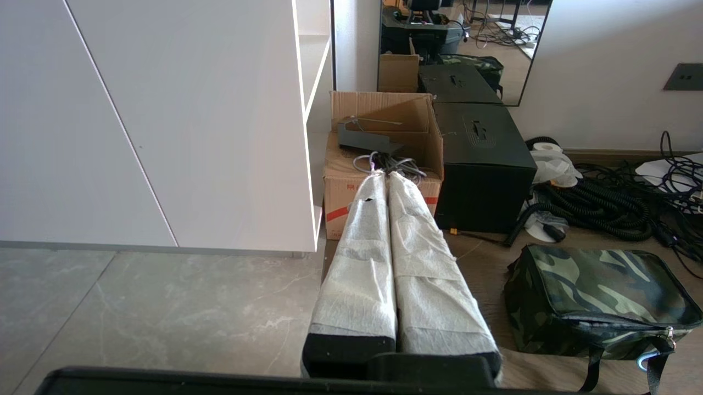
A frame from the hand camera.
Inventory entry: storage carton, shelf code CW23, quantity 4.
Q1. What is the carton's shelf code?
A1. The carton's shelf code is CW23.

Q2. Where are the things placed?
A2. They are on the floor of a room, next to a wall.

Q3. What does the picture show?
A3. Two long gripper fingers wrapped in whitish material point toward an open cardboard box and a black box, with a camouflage bag and black cables on the floor to the right and a white cabinet to the left.

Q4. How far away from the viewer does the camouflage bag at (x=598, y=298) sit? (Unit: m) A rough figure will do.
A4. 0.72 m

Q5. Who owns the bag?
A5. I can't tell from the photo who owns it.

